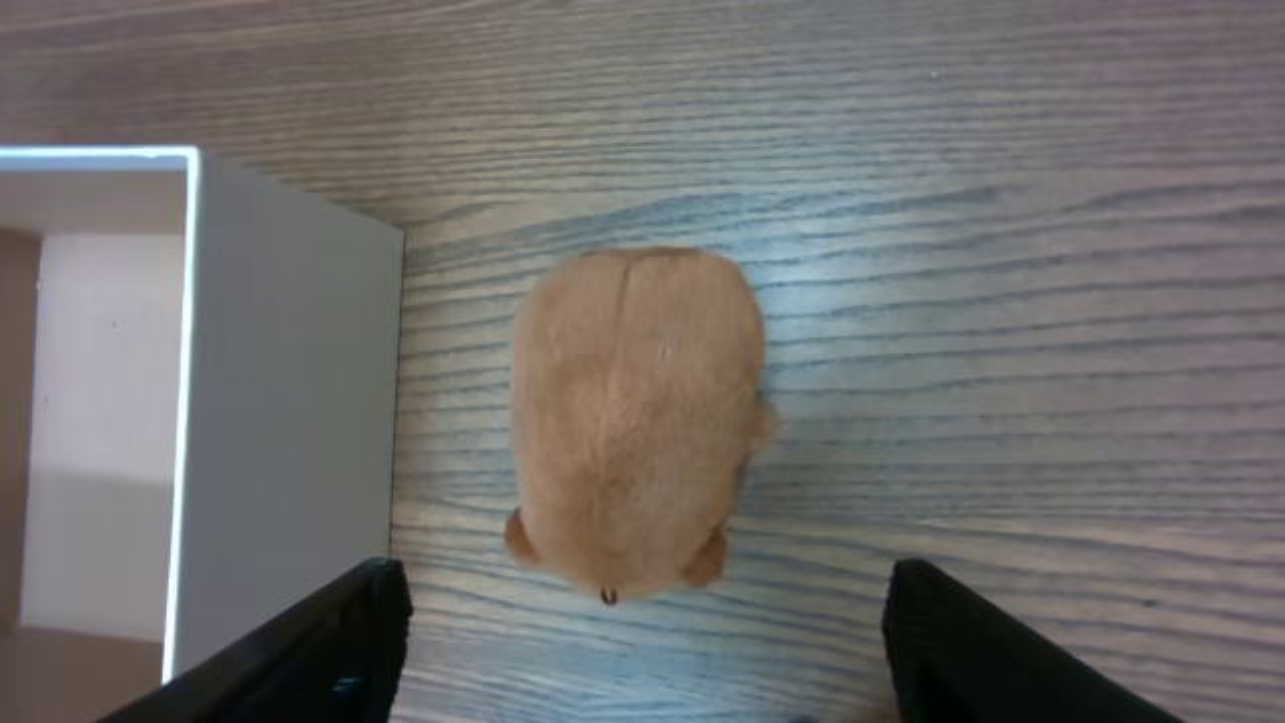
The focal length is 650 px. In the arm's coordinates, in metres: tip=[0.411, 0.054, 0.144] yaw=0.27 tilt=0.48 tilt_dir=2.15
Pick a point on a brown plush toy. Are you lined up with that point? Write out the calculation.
Brown plush toy: pixel (639, 414)
Where the gripper would land: (682, 501)
Gap right in the image ≈ -0.009 m
Gap up in the image ≈ 0.022 m
Image right, in the arm's axes = (cos(yaw), sin(yaw)) = (cos(0.27), sin(0.27)) = (0.964, 0.267)
Image up, in the arm's axes = (-sin(yaw), cos(yaw)) = (-0.267, 0.964)
Move = gap right × image right + gap up × image up = -0.009 × (0.964, 0.267) + 0.022 × (-0.267, 0.964) = (-0.015, 0.019) m
Target = tip + move = (0.411, 0.054) + (-0.015, 0.019) = (0.396, 0.073) m
Length of the move = √((-0.015)² + 0.019²) = 0.024 m
Lined up (within 0.02 m)? 0.024 ≥ 0.02, so no
